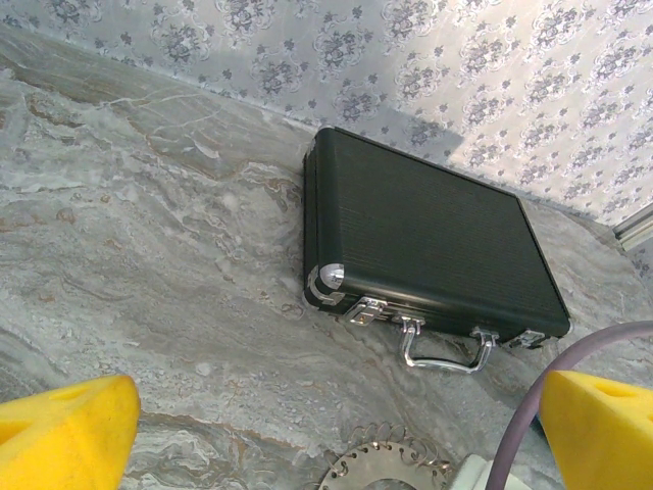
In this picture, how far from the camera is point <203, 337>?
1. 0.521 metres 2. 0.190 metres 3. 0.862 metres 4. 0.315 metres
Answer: 4.
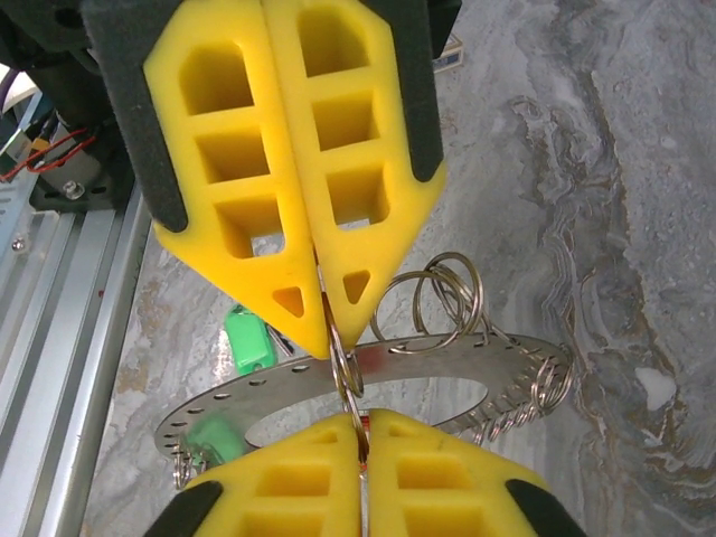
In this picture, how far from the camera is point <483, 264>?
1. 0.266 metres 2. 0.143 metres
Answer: 1.
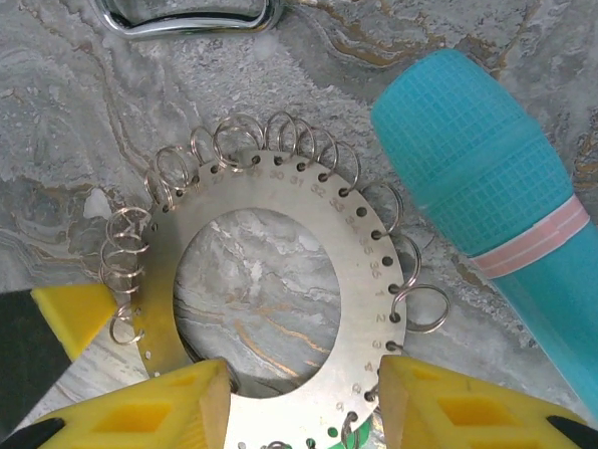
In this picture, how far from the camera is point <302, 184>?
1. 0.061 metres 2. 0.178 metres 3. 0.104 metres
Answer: 2.
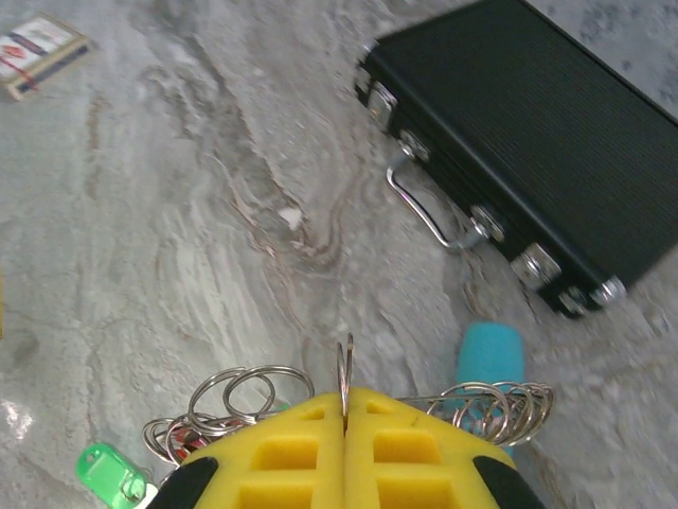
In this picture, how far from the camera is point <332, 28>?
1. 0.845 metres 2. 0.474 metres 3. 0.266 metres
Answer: 2.
